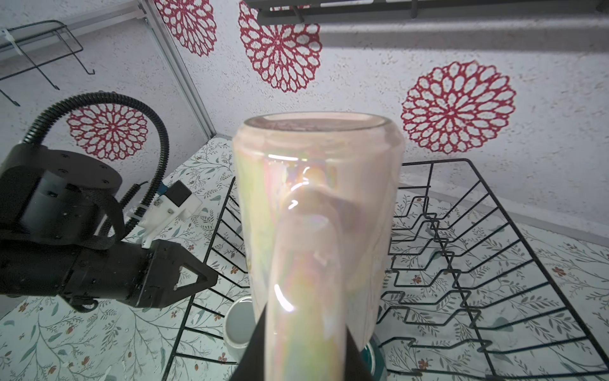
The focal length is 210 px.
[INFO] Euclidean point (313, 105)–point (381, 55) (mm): 189
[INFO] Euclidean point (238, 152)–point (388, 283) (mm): 380
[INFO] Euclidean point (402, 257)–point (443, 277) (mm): 69
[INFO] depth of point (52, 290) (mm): 187
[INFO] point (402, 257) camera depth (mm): 400
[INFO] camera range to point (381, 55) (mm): 389
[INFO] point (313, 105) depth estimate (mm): 531
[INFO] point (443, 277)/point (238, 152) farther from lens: point (443, 277)
